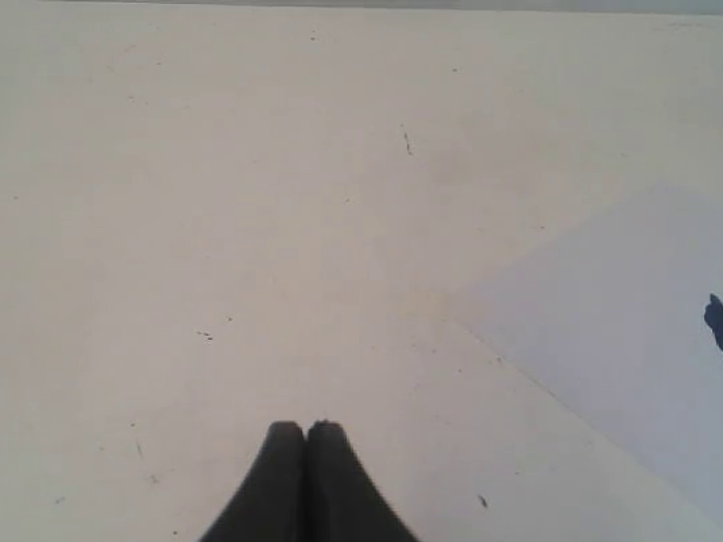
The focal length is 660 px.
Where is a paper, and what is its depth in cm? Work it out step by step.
Pixel: (622, 336)
Opposite edges: (503, 355), (720, 355)
Size in the image = 720 − 503 = 217 px
Actual size ≈ 10.2 cm
Depth = focal length × actual size / size in the image = 660 × 10.2 / 217 = 31.0 cm
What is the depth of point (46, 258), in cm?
35.5
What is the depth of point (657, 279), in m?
0.356
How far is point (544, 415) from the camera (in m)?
0.288
